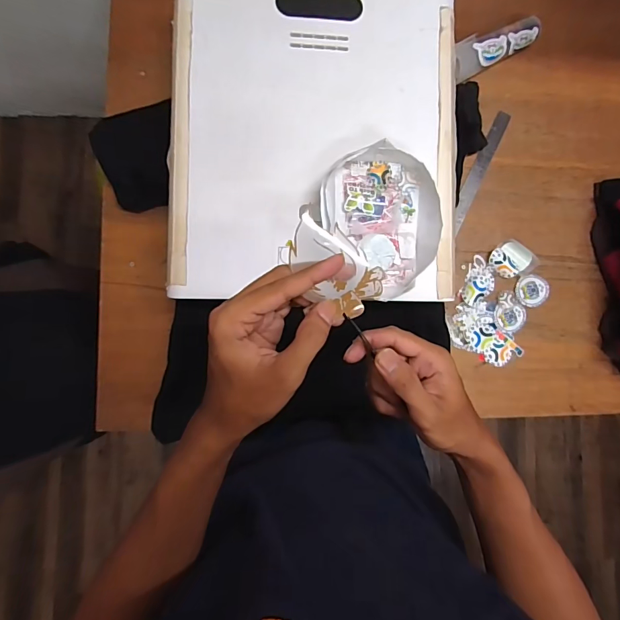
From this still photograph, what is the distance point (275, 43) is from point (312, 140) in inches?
5.67

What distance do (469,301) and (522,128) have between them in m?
0.362

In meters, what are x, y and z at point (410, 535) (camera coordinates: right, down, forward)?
(0.089, 0.197, 0.356)

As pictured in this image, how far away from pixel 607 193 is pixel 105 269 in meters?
0.913

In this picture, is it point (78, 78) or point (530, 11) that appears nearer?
point (530, 11)

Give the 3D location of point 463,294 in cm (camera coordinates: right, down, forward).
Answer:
(28.2, -2.9, 72.3)

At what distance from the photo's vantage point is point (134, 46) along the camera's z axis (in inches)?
28.91

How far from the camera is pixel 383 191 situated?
1.801ft

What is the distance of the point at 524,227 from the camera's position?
739mm

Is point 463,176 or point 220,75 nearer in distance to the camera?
point 220,75

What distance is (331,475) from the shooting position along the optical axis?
446mm

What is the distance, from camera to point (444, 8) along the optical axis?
22.48 inches

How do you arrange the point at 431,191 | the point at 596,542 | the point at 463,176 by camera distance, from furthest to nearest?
the point at 596,542
the point at 463,176
the point at 431,191

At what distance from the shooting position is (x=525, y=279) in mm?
732

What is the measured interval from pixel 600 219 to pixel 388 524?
2.299 feet

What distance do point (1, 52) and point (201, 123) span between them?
141.7cm

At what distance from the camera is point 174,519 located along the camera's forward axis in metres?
0.319

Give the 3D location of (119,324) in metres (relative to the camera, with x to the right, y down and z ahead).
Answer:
(-0.321, 0.024, 0.715)

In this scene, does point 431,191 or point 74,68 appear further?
point 74,68

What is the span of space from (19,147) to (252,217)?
1.457 meters

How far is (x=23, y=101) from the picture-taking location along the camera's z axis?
5.053ft

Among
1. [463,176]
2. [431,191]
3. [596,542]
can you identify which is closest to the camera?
[431,191]

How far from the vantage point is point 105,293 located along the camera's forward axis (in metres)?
0.704
